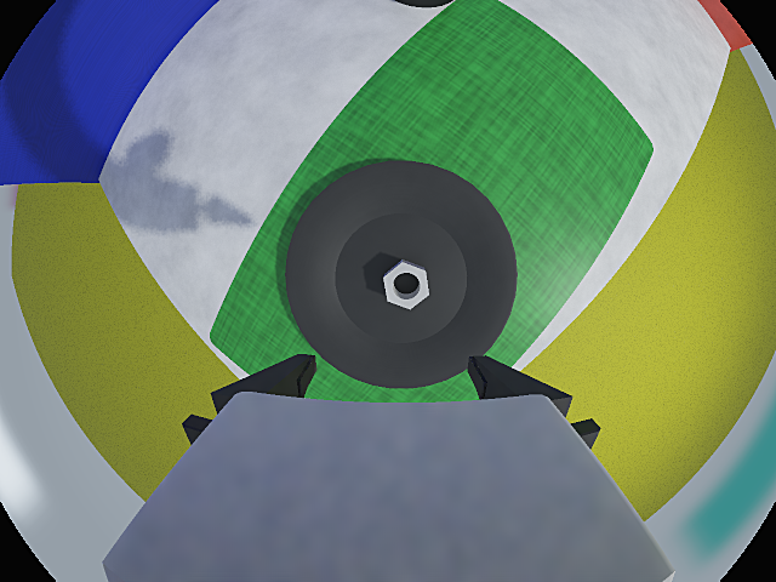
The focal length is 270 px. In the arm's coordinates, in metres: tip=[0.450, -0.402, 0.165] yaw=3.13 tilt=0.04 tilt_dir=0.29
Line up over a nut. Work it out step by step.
Nut: at (404, 297)
Going straight down, the gripper lands at: (400, 282)
Gap right in the picture ~ 0.004 m
Gap up in the picture ~ -0.012 m
Picture right, in the arm's axes = (cos(yaw), sin(yaw)) = (cos(3.13), sin(3.13)) = (-1.000, 0.012)
Picture up, in the arm's axes = (-sin(yaw), cos(yaw)) = (-0.012, -1.000)
Move = gap right * picture right + gap up * picture up = 0.004 * (-1.000, 0.012) + (-0.012) * (-0.012, -1.000) = (-0.004, 0.012) m
Target = tip + move = (0.450, -0.402) + (-0.004, 0.012) = (0.446, -0.390) m
Length of the move = sqrt((-0.004)**2 + 0.012**2) = 0.013 m
Lined up before moving (within 0.02 m)? 0.013 < 0.02, so yes
